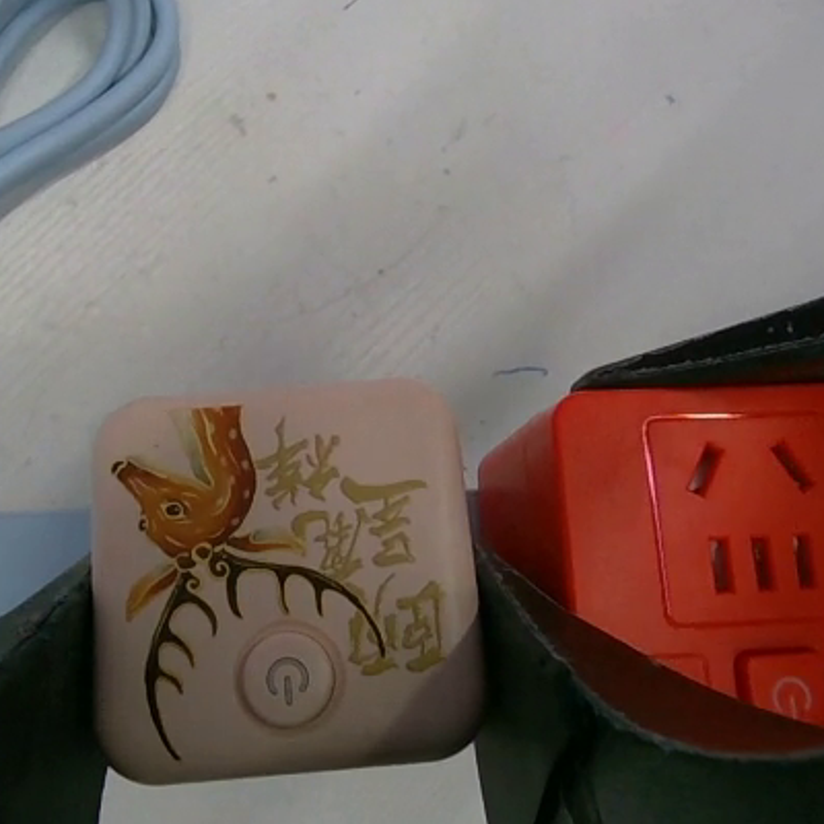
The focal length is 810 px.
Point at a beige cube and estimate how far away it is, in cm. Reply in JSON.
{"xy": [279, 579], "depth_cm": 11.2}
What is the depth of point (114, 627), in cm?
11.1
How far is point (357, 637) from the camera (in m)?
0.109
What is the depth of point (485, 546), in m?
0.150
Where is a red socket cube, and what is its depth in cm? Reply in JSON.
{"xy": [732, 536], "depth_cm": 11.7}
